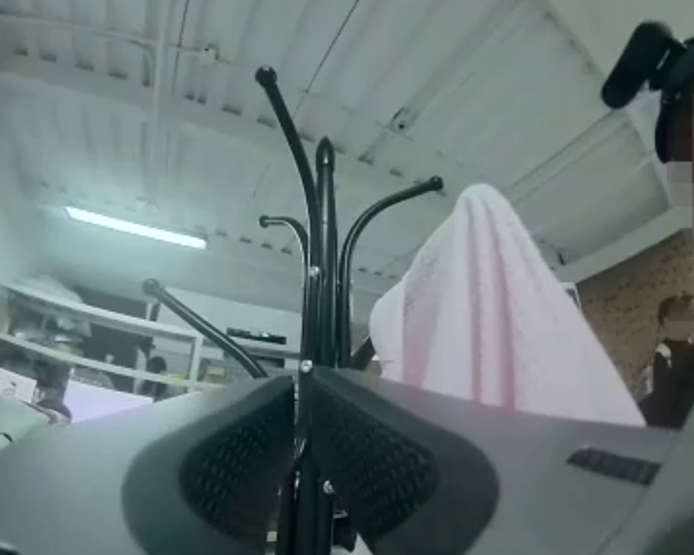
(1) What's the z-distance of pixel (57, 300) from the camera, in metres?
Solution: 1.64m
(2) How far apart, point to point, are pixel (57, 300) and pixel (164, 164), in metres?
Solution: 1.41m
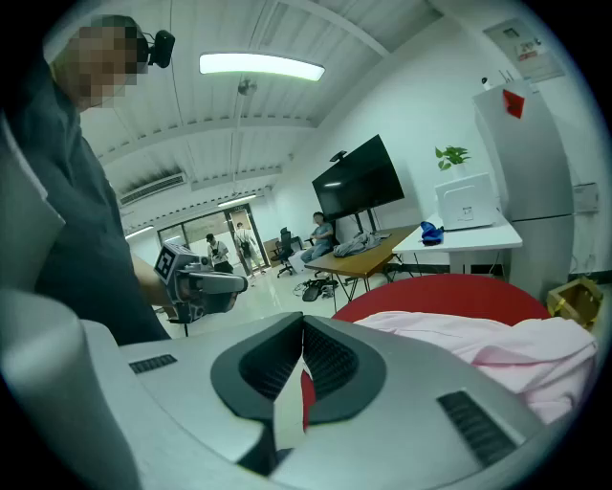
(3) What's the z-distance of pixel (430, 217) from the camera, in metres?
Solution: 1.02m
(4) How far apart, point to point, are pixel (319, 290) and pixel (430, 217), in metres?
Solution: 1.65m
